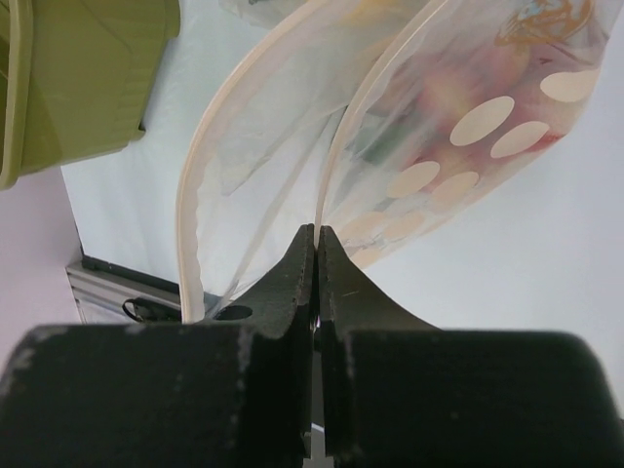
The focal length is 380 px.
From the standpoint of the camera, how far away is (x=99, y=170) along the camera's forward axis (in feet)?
1.894

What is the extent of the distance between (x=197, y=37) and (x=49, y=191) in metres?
0.437

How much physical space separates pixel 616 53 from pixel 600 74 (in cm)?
1.6

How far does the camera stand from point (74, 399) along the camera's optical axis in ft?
0.126

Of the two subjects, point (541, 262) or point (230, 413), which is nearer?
point (230, 413)

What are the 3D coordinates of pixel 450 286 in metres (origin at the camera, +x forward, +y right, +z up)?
(0.350, 0.132, -0.061)

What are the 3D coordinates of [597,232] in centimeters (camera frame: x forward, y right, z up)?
(28.6, 22.4, -1.0)

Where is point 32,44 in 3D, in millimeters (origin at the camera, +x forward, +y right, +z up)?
(265, -195, 123)

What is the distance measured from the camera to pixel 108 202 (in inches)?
22.96

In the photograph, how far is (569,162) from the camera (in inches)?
11.28

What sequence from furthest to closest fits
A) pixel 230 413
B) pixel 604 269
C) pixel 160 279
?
pixel 160 279, pixel 604 269, pixel 230 413

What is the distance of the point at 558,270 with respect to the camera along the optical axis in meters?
0.305

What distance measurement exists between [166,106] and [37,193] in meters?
0.351

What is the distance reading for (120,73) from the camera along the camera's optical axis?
35.2 centimetres

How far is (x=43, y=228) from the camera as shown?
2.146ft

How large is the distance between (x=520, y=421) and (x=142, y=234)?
589 millimetres

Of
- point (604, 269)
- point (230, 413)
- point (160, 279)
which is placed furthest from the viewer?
point (160, 279)

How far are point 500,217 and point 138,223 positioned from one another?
0.482 m

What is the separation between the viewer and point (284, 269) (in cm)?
11.7

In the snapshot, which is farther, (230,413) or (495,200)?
(495,200)

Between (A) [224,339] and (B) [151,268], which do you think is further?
(B) [151,268]

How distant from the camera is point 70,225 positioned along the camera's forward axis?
27.17 inches
